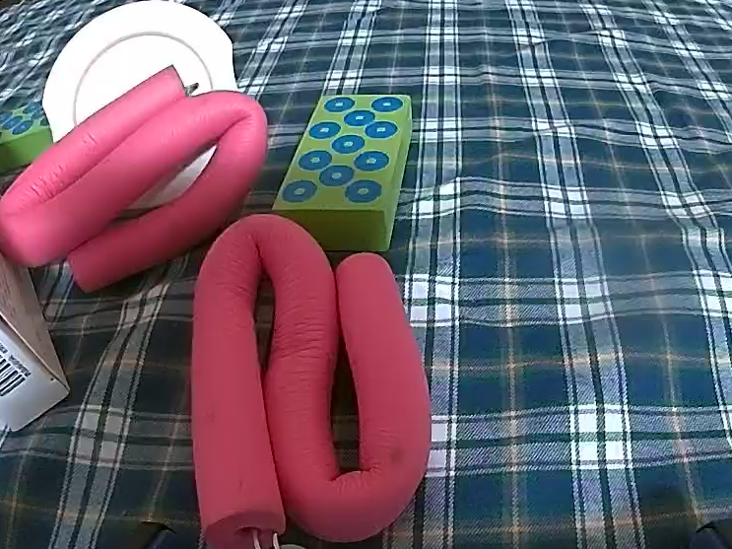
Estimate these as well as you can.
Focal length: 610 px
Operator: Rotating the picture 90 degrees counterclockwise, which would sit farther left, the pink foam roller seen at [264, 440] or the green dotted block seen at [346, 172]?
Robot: The green dotted block.
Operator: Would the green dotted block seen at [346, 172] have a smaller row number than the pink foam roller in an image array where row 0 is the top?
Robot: Yes.
